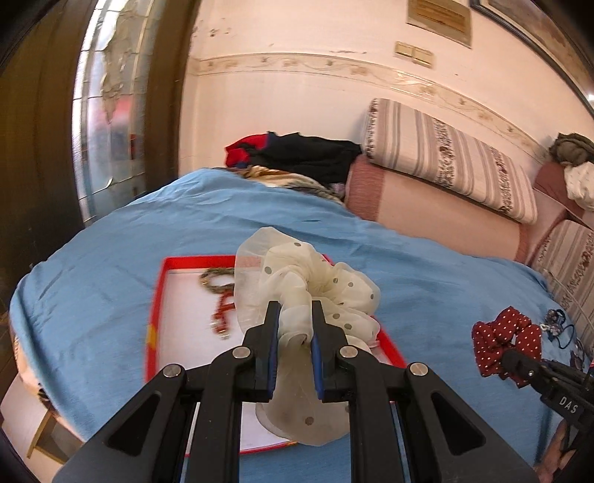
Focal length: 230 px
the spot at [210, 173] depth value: 25.5 in
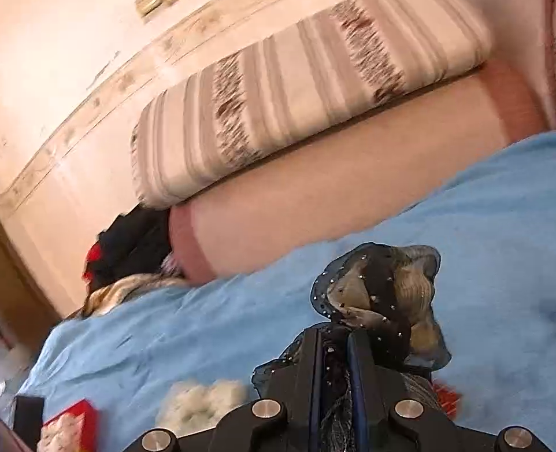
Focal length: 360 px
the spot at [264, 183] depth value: 26.0 in
